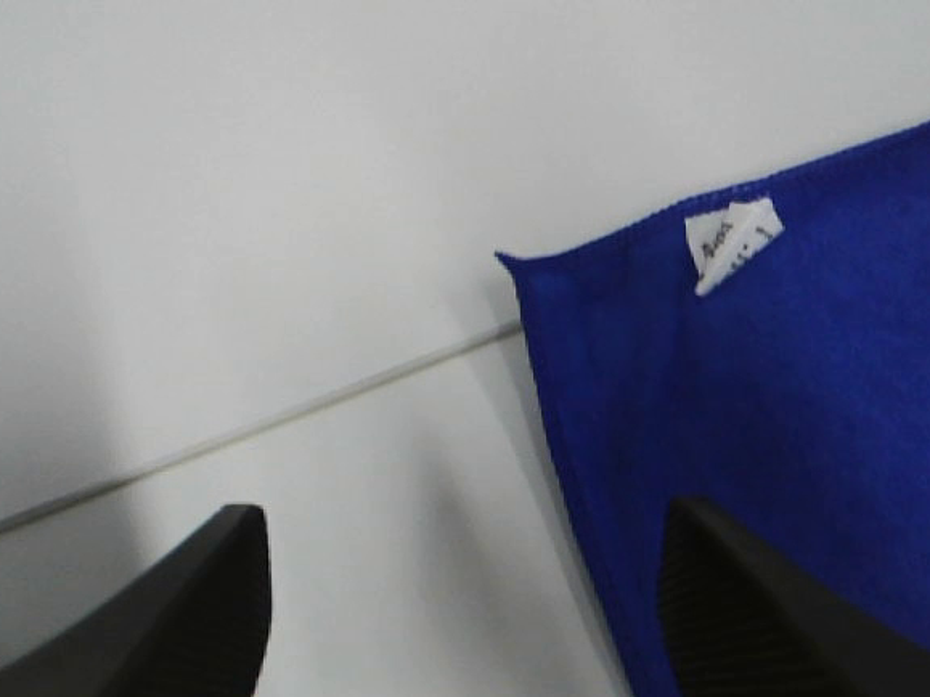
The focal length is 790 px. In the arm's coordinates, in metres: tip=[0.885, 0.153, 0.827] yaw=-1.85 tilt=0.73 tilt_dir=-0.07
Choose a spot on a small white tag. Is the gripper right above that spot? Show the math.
Small white tag: at (726, 236)
Going straight down, the gripper lands at: (517, 591)
Gap right in the image ≈ 0.060 m
Gap up in the image ≈ 0.091 m
Image right, in the arm's axes = (cos(yaw), sin(yaw)) = (cos(-1.85), sin(-1.85)) = (-0.276, -0.961)
Image up, in the arm's axes = (-sin(yaw), cos(yaw)) = (0.961, -0.276)
Move = gap right * image right + gap up * image up = 0.060 * (-0.276, -0.961) + 0.091 * (0.961, -0.276) = (0.071, -0.083) m
New position = tip + move = (0.885, 0.153) + (0.071, -0.083) = (0.956, 0.070) m
Length of the move = sqrt(0.071^2 + (-0.083)^2) = 0.109 m
Lined up (within 0.02 m)? 0.109 >= 0.02, so no
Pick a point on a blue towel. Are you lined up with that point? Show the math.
Blue towel: at (805, 394)
Going straight down, the gripper lands at: (517, 591)
Gap right in the image ≈ 0.077 m
Gap up in the image ≈ 0.050 m
Image right, in the arm's axes = (cos(yaw), sin(yaw)) = (cos(-1.85), sin(-1.85)) = (-0.276, -0.961)
Image up, in the arm's axes = (-sin(yaw), cos(yaw)) = (0.961, -0.276)
Move = gap right * image right + gap up * image up = 0.077 * (-0.276, -0.961) + 0.050 * (0.961, -0.276) = (0.027, -0.088) m
New position = tip + move = (0.885, 0.153) + (0.027, -0.088) = (0.912, 0.065) m
Length of the move = sqrt(0.027^2 + (-0.088)^2) = 0.092 m
Lined up (within 0.02 m)? 0.092 >= 0.02, so no
